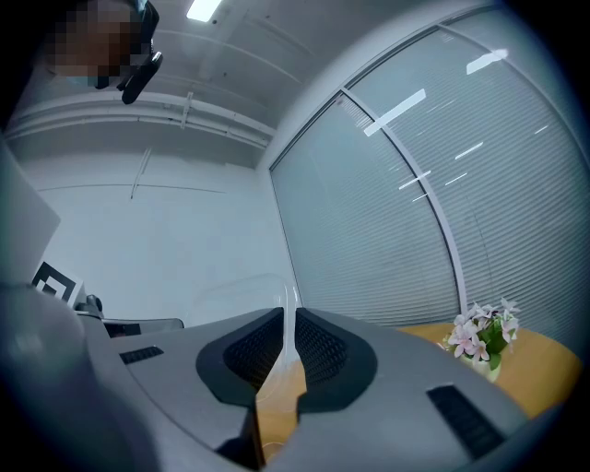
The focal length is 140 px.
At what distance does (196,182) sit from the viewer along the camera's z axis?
3.601ft

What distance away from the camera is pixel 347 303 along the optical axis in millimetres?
784

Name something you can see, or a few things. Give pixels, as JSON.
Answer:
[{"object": "worktop", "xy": [546, 362]}, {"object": "flowers", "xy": [481, 338]}]

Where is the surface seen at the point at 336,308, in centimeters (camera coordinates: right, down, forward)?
(27.3, 47.5, 83.8)

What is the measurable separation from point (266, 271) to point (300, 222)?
0.513m

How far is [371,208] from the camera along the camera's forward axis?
69.9 centimetres

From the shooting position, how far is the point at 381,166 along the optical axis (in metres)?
0.645

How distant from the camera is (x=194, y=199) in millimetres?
1038

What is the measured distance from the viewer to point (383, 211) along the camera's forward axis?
2.141 ft

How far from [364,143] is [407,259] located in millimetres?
699

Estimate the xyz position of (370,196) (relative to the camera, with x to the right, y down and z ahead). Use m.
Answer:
(0.418, -0.219, 0.700)

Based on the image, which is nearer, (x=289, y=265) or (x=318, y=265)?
(x=318, y=265)

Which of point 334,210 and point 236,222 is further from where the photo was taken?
point 236,222

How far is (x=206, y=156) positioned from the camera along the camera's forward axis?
4.171 feet

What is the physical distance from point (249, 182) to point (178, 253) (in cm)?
104.2

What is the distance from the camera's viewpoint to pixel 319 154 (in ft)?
3.112

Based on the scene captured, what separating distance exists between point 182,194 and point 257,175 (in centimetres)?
87.2

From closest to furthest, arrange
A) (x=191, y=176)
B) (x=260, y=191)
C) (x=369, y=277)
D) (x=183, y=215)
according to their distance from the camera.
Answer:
1. (x=369, y=277)
2. (x=183, y=215)
3. (x=191, y=176)
4. (x=260, y=191)
